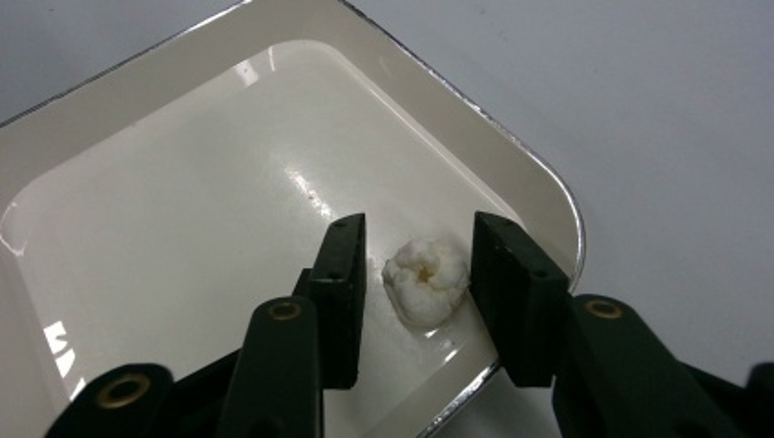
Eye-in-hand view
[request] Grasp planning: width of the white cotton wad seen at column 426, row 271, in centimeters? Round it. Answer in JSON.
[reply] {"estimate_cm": 2}
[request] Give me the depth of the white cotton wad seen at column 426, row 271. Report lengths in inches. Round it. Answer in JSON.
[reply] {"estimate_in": 4}
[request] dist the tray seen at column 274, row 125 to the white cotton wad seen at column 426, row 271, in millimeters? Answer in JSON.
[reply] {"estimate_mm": 79}
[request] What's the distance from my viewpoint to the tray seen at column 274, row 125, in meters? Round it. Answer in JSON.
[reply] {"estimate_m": 0.14}
